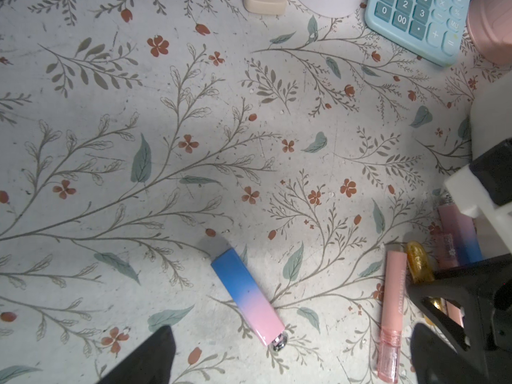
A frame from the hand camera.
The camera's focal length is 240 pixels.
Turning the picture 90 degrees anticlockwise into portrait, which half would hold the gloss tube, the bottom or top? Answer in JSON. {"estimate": "top"}
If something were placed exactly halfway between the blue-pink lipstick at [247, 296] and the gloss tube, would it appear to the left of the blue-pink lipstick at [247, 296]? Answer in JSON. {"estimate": "no"}
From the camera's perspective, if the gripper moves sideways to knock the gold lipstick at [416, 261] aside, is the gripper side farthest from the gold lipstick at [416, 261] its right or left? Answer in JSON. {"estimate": "left"}
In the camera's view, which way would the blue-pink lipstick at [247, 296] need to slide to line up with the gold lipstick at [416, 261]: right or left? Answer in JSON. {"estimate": "right"}
